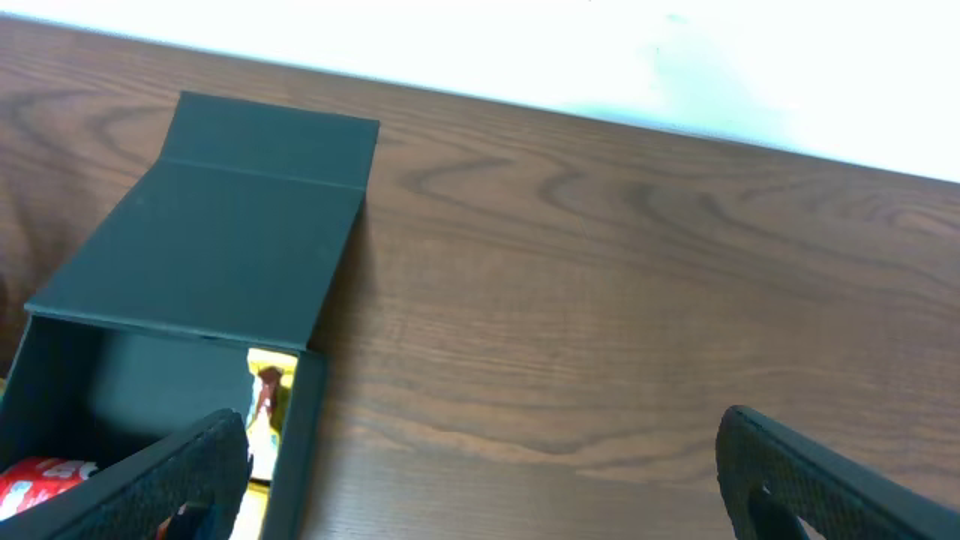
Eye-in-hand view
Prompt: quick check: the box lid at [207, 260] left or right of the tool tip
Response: That's left.

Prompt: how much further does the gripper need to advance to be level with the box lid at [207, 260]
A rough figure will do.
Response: Around 11 in to go.

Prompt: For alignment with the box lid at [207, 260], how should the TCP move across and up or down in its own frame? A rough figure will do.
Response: Shift 9 in to the left and 3 in down.

